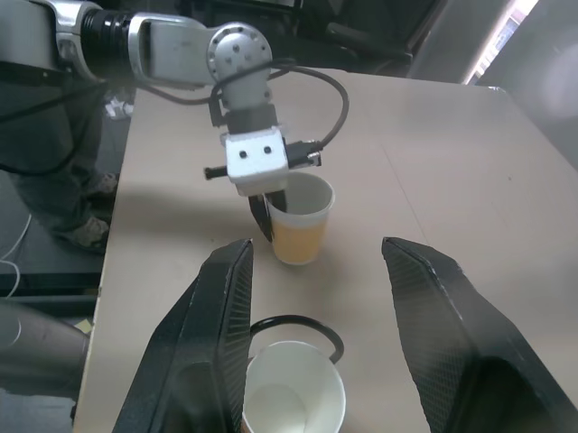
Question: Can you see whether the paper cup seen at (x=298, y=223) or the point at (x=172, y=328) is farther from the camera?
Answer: The paper cup seen at (x=298, y=223) is the more distant one.

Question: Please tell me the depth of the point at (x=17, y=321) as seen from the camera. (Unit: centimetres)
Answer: It's 40.1 centimetres away.

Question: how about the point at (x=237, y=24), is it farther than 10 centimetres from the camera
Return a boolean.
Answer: true

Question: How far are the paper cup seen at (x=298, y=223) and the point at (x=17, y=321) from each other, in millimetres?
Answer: Best guess: 342 millimetres.

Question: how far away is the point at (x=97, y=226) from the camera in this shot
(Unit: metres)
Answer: Estimated at 1.195 metres.

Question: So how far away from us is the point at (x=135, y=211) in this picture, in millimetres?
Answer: Its depth is about 421 millimetres.

